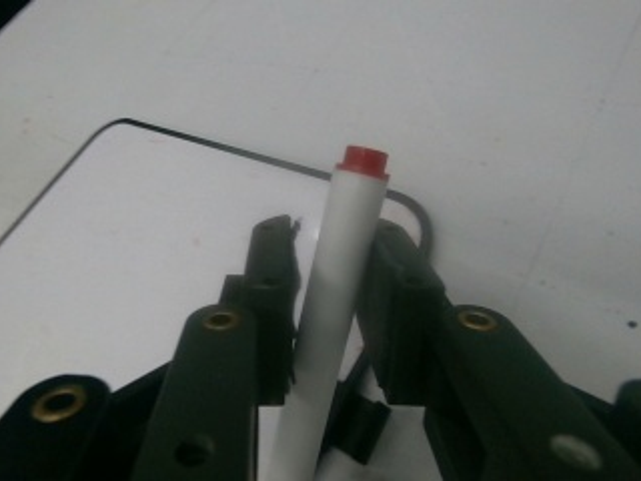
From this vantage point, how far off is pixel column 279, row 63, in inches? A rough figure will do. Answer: 9
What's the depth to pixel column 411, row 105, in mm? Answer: 184
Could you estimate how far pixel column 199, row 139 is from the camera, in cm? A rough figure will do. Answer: 21
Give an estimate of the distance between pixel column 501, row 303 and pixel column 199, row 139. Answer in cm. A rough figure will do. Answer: 15
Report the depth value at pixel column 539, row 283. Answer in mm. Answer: 133
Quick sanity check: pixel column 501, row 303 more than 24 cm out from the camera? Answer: No
